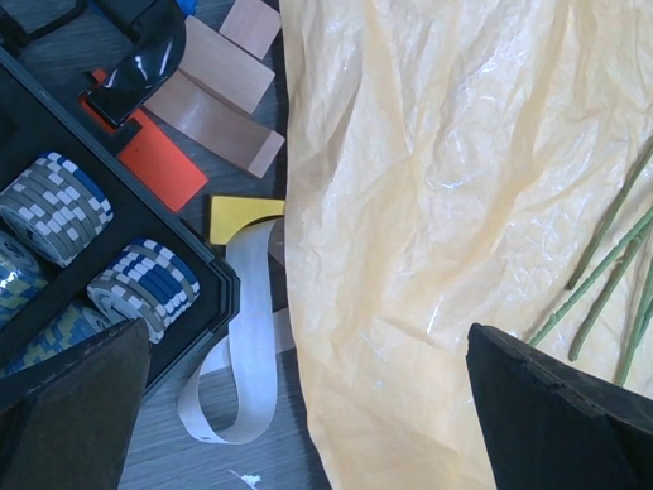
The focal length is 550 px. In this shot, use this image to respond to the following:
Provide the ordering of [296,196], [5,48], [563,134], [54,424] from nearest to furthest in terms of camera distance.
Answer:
[54,424], [5,48], [296,196], [563,134]

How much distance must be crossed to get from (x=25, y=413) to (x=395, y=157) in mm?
238

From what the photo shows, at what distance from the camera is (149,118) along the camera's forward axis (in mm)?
282

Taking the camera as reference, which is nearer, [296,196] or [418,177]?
[296,196]

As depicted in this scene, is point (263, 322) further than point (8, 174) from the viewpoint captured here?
Yes

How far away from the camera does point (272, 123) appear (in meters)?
0.29

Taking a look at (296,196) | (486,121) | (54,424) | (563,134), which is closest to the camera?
(54,424)

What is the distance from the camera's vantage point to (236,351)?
298mm

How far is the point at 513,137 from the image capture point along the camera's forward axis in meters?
0.31

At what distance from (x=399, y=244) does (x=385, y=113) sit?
74 millimetres

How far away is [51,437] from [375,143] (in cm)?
22.5

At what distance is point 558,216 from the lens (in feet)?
1.17

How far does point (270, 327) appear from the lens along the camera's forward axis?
0.966ft

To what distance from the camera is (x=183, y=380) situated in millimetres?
301

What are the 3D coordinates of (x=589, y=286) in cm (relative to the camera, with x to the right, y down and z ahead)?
(17.4, 2.7, 36.4)

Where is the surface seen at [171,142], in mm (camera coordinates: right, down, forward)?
(-80, -53, 279)

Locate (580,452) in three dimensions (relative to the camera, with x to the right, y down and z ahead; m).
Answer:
(0.040, 0.033, 0.086)

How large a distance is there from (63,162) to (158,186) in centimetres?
6.3

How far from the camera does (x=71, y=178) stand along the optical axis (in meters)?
0.22

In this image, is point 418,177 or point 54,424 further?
point 418,177

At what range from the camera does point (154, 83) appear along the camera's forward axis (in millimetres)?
244

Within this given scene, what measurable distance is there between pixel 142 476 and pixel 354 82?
245 mm
